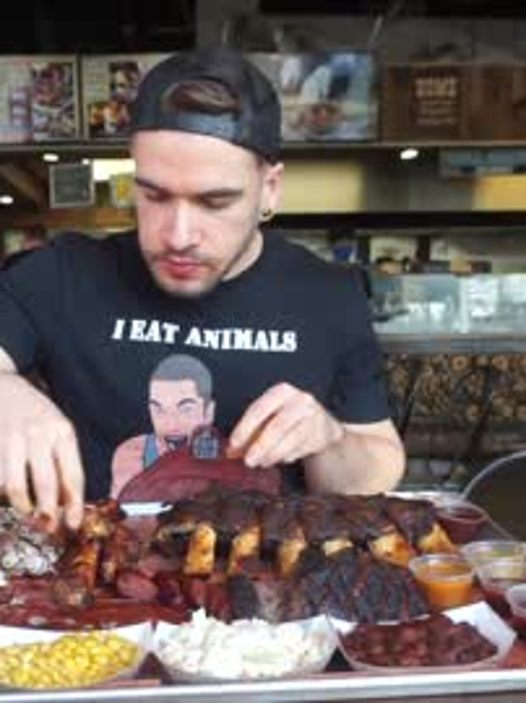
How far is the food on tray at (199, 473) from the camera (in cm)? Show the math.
Edge pixels: (120, 491), (282, 476)
True span ≈ 26.5 cm
Span in the image = √((282 - 120)² + (491 - 476)²) = 163 px
Focal length ≈ 1010 px
Depth = focal length × true span / span in the image = 1010 × 26.5 / 163 = 164.2 cm
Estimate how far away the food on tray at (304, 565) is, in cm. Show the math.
Edge pixels: (154, 541), (454, 548)
True span ≈ 37.6 cm
Span in the image = √((454 - 154)² + (548 - 541)²) = 300 px
Depth = focal length × true span / span in the image = 1010 × 37.6 / 300 = 126.6 cm
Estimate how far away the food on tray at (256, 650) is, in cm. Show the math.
Edge pixels: (152, 642), (335, 650)
True span ≈ 18.1 cm
Span in the image = √((335 - 152)² + (650 - 642)²) = 183 px
Depth = focal length × true span / span in the image = 1010 × 18.1 / 183 = 99.9 cm
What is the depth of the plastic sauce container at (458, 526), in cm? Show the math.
Edge pixels: (437, 520), (488, 520)
True span ≈ 7.7 cm
Span in the image = 488 - 437 = 51 px
Depth = focal length × true span / span in the image = 1010 × 7.7 / 51 = 152.5 cm
